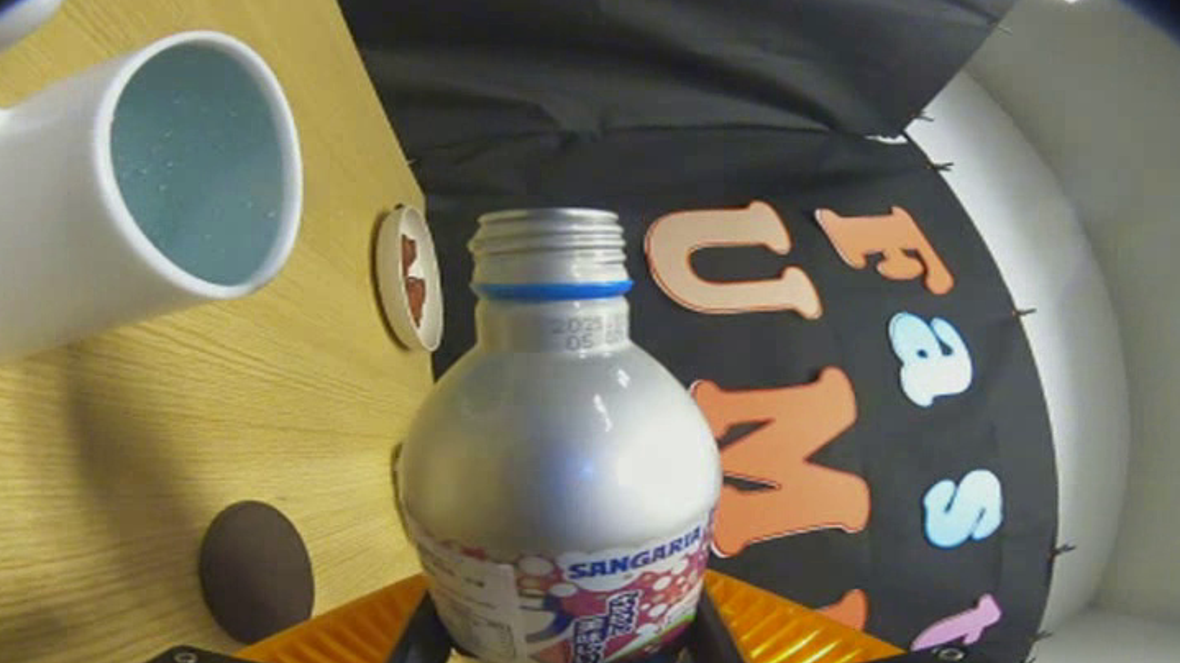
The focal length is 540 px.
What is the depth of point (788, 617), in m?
0.106
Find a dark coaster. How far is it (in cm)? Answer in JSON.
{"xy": [251, 557], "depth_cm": 24.3}
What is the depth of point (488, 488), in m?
0.088
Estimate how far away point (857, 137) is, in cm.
101.8
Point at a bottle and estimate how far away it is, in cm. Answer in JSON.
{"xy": [558, 475], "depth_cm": 8.7}
